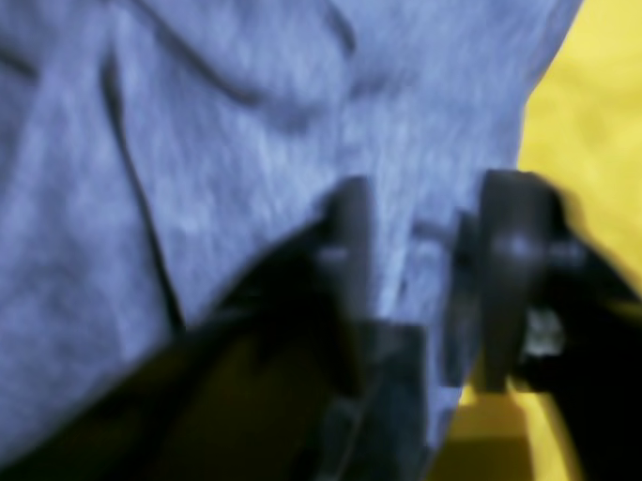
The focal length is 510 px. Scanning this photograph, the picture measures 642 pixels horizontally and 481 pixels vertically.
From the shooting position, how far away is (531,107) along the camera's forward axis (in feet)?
0.588

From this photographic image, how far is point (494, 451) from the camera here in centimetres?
13.8

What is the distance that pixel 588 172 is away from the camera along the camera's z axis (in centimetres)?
17.8

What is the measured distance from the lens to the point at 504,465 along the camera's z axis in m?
0.138

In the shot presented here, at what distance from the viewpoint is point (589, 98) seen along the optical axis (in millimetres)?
188

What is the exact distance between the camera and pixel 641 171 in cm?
18.5
